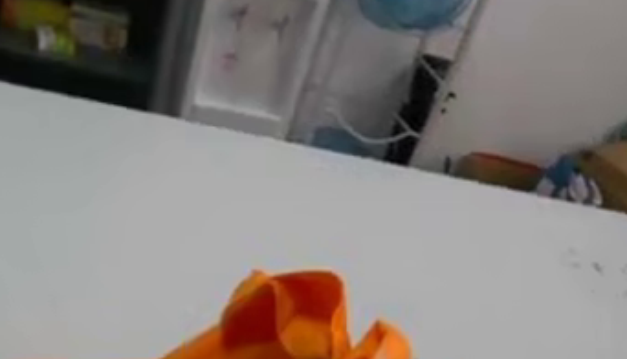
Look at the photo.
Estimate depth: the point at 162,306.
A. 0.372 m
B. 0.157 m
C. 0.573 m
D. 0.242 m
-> A
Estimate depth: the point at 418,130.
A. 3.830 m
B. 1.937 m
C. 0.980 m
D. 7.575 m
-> B
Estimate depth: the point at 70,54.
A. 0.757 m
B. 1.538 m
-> B
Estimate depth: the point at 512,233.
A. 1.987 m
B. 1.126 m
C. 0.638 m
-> C
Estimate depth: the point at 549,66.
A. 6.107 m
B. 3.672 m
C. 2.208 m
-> C
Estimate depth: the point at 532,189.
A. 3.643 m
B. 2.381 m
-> B
